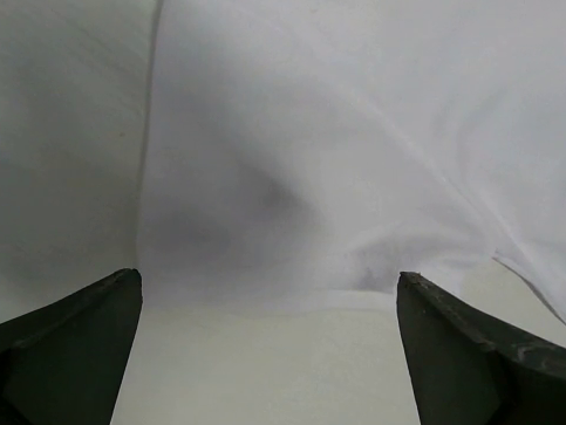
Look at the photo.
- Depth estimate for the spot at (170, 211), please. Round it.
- 19 cm
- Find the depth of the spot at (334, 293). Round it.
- 23 cm
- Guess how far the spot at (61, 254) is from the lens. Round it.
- 19 cm
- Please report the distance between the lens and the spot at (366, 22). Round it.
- 17 cm
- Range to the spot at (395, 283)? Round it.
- 24 cm
